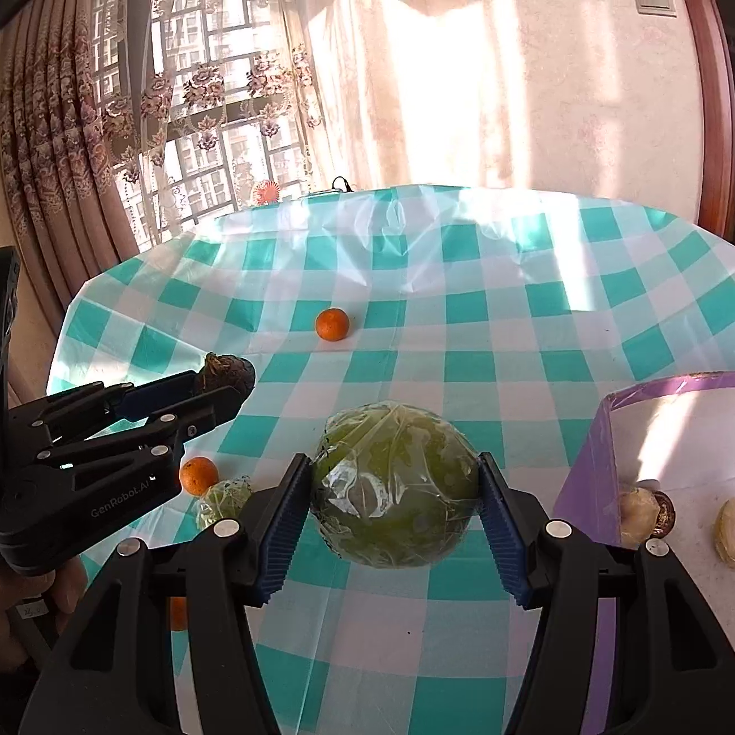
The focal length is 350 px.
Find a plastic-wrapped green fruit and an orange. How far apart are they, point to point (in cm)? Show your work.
Plastic-wrapped green fruit: pixel (396, 475), depth ~ 9.3 cm
Orange: pixel (333, 325), depth ~ 43.9 cm
Offset across the image ~ 12.0 cm
Depth offset = 43.9 - 9.3 = 34.6 cm
Total distance = sqrt(offset across the image**2 + depth offset**2) = sqrt(12.0**2 + 34.6**2) = 36.6 cm
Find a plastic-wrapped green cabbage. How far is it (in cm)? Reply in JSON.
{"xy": [226, 498], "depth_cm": 23.5}
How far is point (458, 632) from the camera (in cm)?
17.5
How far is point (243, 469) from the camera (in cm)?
30.3
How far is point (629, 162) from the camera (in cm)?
49.6
